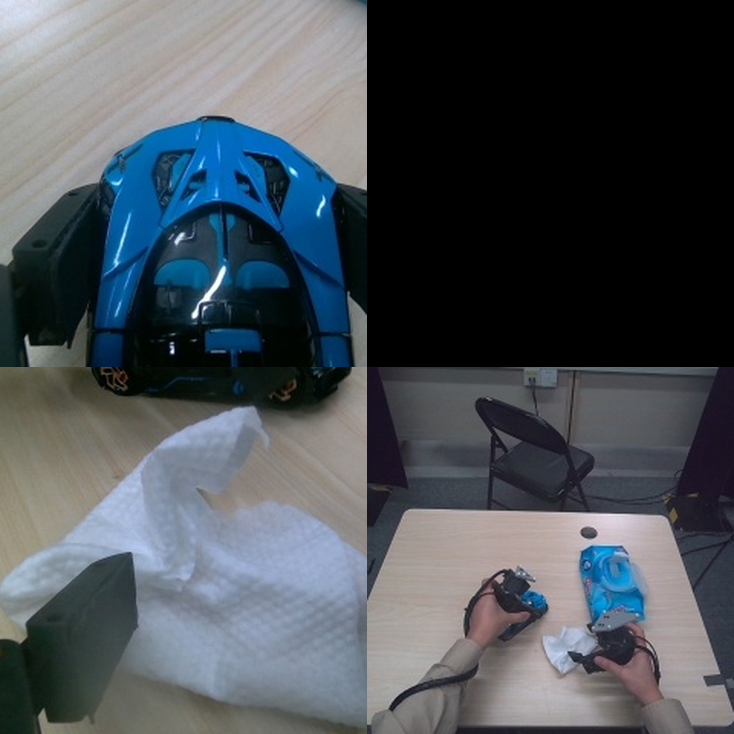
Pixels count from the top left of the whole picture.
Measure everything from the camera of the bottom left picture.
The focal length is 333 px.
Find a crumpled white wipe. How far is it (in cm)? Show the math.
Location: (216, 597)
Edge pixels: (113, 492), (304, 714)
Apparent span = √((304 - 113)² + (714 - 492)²) = 293 px
Real span ≈ 9.8 cm
Distance from the camera = focal length · real span / apparent span = 333 · 9.8 / 293 = 11.1 cm
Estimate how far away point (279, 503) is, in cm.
14.1
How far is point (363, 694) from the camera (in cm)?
10.2
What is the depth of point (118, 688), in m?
0.106
